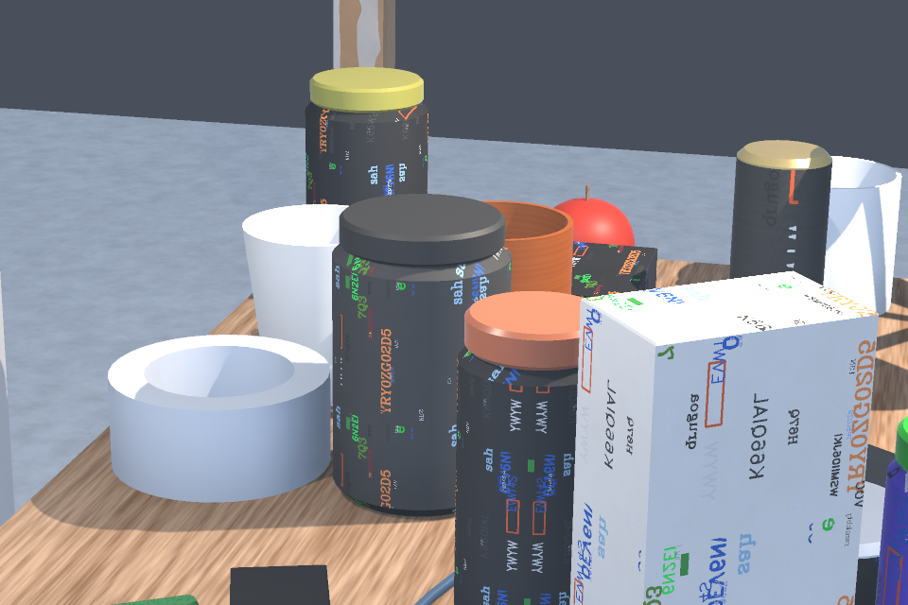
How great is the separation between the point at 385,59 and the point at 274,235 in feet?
8.385

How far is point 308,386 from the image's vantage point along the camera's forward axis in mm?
985

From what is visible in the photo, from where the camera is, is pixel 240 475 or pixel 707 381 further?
pixel 240 475

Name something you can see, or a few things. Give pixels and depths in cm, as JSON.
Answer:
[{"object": "jar", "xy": [406, 342], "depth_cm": 92.1}]

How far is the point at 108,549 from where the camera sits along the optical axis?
0.914 m

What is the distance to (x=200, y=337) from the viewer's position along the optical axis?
41.42 inches

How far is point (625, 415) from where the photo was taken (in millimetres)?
704

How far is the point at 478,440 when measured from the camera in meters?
0.785

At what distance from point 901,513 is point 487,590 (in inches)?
6.58

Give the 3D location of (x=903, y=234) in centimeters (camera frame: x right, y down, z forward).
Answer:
(109.5, -16.5, 483.0)

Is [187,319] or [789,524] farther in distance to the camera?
[187,319]

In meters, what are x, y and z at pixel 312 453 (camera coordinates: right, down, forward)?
(-0.071, 0.075, 0.989)

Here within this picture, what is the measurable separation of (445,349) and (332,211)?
0.743ft

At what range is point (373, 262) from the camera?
92.1 cm

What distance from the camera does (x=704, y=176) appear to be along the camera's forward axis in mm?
5349

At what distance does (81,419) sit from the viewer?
11.815 feet

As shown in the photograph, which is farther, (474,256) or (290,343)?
(290,343)

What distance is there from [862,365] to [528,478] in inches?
5.57
